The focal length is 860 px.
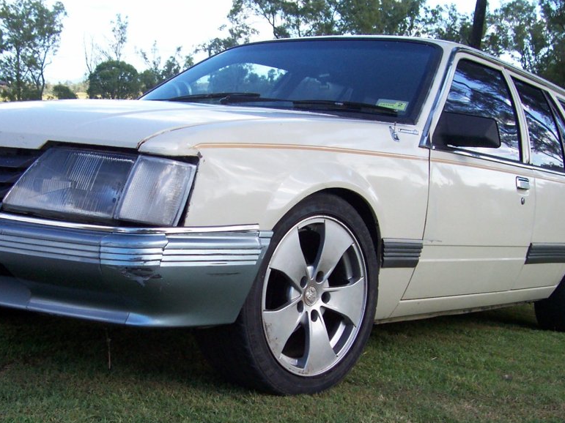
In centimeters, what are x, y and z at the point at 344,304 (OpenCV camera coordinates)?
(24, 37, 340)

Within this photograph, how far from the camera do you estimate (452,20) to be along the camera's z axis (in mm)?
41622

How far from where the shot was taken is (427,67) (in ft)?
13.7

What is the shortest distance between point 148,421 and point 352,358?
0.99 metres

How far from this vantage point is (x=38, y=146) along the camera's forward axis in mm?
2867

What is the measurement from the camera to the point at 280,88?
4.21 m

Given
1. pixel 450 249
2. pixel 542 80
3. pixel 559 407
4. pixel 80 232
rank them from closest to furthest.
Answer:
pixel 80 232 < pixel 559 407 < pixel 450 249 < pixel 542 80

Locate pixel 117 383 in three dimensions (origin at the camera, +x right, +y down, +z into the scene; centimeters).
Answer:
(-61, 64, 313)

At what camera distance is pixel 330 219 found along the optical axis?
327cm

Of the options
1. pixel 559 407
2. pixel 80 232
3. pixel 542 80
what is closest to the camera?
pixel 80 232

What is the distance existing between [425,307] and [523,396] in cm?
72

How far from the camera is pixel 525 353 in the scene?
4.57 metres

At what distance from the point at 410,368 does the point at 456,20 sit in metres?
39.7

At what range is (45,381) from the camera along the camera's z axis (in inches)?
121

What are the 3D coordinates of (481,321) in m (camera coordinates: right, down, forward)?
(1.30, 0.72, 5.61)

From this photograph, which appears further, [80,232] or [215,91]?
[215,91]

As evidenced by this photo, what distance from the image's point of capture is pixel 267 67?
4.42 metres

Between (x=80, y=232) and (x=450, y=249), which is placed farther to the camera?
(x=450, y=249)

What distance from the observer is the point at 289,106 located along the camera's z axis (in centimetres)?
395

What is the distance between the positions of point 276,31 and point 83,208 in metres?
43.3

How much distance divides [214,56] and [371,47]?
0.98m

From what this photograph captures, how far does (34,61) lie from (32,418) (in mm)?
57472

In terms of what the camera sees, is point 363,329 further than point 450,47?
No
